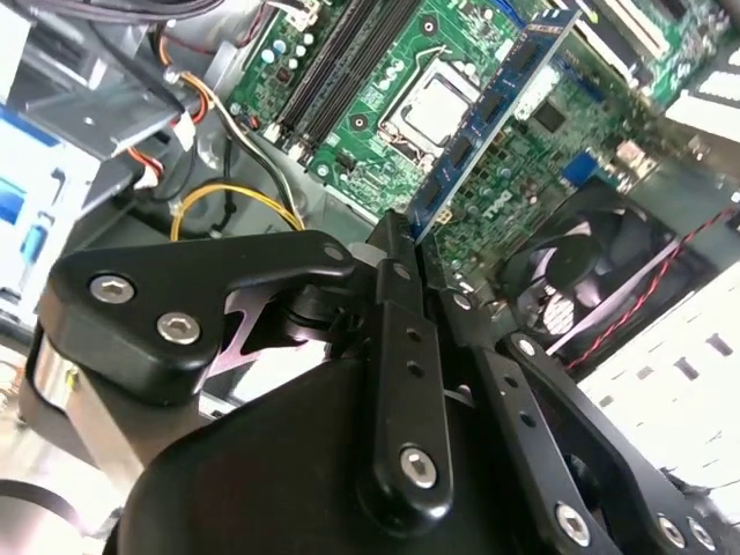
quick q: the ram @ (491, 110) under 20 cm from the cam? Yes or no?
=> yes
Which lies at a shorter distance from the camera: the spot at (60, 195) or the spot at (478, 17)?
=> spot at (60, 195)
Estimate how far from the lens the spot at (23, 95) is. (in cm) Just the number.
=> 18.4
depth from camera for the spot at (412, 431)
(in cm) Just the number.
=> 7.1
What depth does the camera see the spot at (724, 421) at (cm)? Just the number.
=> 48.7
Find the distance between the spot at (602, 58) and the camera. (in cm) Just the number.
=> 23.6
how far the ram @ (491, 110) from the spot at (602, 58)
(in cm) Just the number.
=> 12.8
